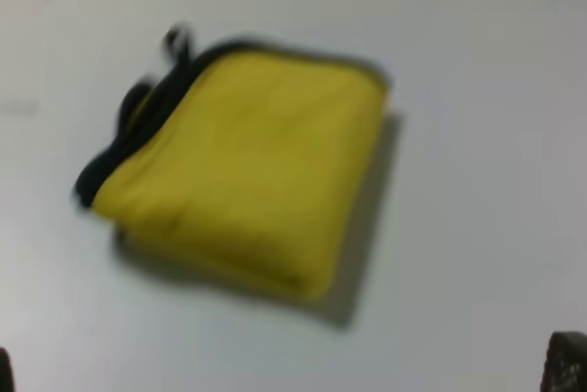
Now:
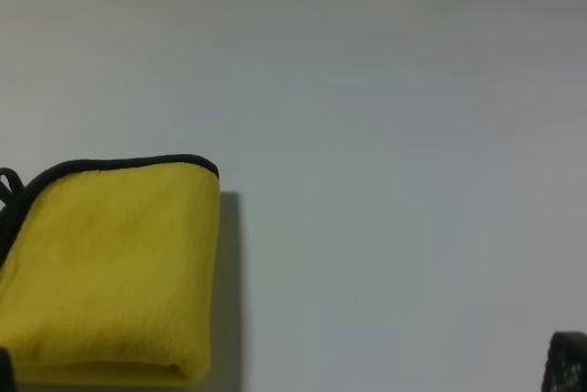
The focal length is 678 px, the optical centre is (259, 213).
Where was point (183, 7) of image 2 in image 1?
out of view
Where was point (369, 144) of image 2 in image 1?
[563, 100]
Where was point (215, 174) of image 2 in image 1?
[387, 92]
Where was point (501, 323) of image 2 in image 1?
out of view
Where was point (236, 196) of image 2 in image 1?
[400, 119]
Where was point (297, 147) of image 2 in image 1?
[481, 83]
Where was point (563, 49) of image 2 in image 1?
out of view
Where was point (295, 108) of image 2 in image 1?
[491, 38]
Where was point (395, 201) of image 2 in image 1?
[573, 171]
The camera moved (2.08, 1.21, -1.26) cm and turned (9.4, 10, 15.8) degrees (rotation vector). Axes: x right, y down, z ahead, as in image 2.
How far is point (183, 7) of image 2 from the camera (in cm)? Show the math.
Same point in image 1: out of view, so can't triangulate
Depth by eye ~ 63.4 cm
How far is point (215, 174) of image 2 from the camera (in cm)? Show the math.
Same point in image 1: (387, 92)
Lens distortion: small
Without the rotation = (387, 92) rotated by (-9.4, -10, -15.8) degrees = (246, 191)
Disparity in x = 246 - 215 = 31 px
Pixels from centre = 246 - 259 = -13 px
Depth = (focal length * move right - pixels from centre * move ahead) / disparity = (678 * 2.08 - (-13) * (-1.26)) / 31 = (1410.24 - 16.38) / 31 = 1393.86 / 31 = 45.0 cm
